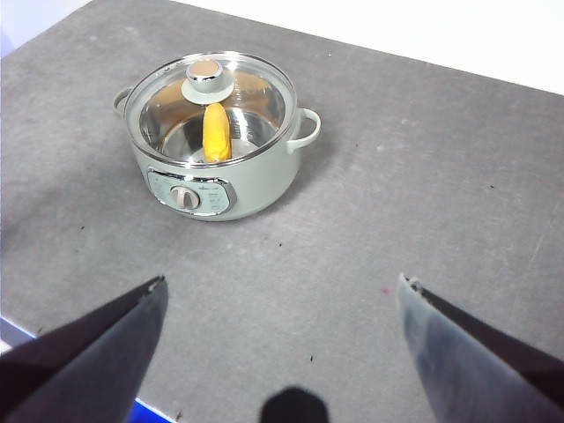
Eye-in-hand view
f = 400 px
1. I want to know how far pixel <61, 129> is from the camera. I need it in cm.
72 centimetres
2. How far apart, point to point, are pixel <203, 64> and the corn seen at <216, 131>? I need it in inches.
4 inches
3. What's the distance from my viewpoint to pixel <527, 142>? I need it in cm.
67 centimetres
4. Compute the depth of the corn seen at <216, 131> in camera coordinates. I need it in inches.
23 inches
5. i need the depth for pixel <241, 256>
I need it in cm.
56 centimetres
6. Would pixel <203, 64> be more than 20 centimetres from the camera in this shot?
yes
